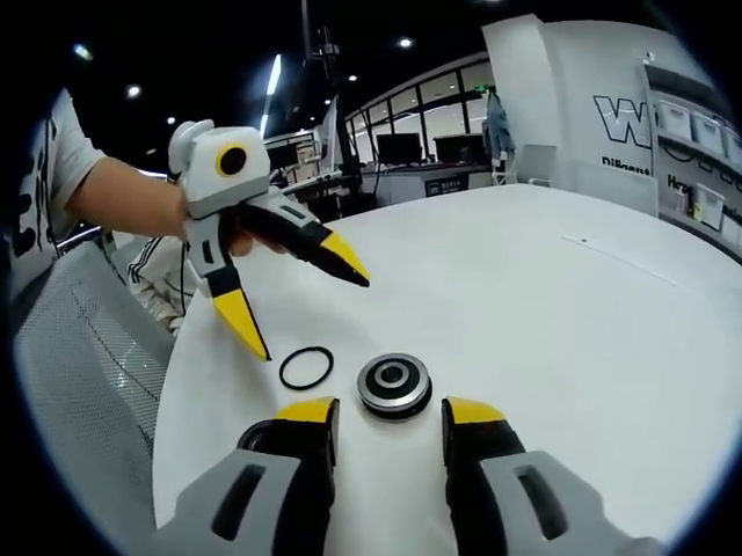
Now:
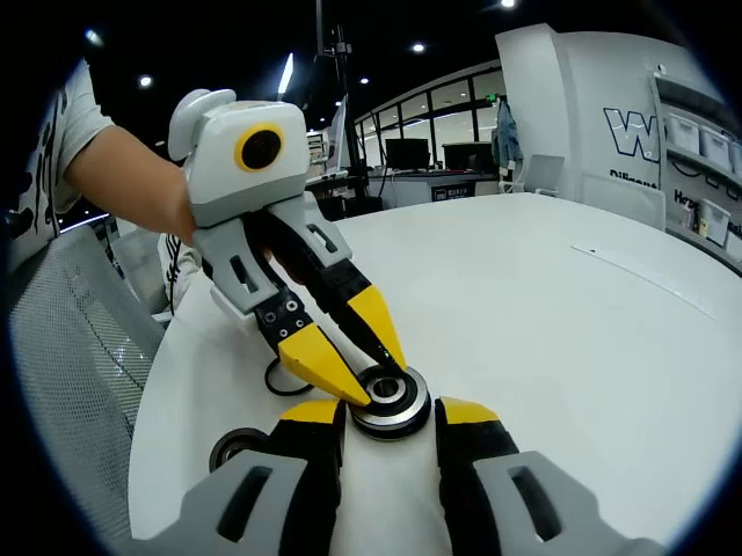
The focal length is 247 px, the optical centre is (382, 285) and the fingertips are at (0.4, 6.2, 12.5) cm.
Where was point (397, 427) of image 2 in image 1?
[402, 409]
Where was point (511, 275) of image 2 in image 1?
[504, 268]
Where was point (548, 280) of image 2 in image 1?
[540, 272]
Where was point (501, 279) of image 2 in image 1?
[494, 273]
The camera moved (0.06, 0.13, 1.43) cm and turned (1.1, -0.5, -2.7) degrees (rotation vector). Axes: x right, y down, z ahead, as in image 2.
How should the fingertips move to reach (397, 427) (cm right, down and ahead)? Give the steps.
Match in image 1: (402, 409)
Lens distortion: too large to triangulate
Depth by eye ≈ 10.1 cm
Right of the camera ≈ 0.7 cm
Down from the camera ≈ 6.6 cm
From the fingertips = (right, down, depth) − fingertips = (0.7, 6.6, 10.1) − (0.4, 6.2, 12.5) = (0.3, 0.4, -2.4) cm
Is that point where the fingertips would close? yes
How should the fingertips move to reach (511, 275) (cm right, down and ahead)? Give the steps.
Match in image 1: (504, 268)
Lens distortion: small
With the camera's turn undone = (504, 268) rotated by (-1.1, 0.5, 2.7) degrees = (507, 279)
Shift in x = 507 − 511 = -4 px, too small to triangulate
Depth by eye ≈ 24.6 cm
Right of the camera ≈ 14.3 cm
Down from the camera ≈ -1.2 cm
From the fingertips = (right, down, depth) − fingertips = (14.3, -1.2, 24.6) − (0.4, 6.2, 12.5) = (13.9, -7.4, 12.1) cm
Is that point where the fingertips would close? no
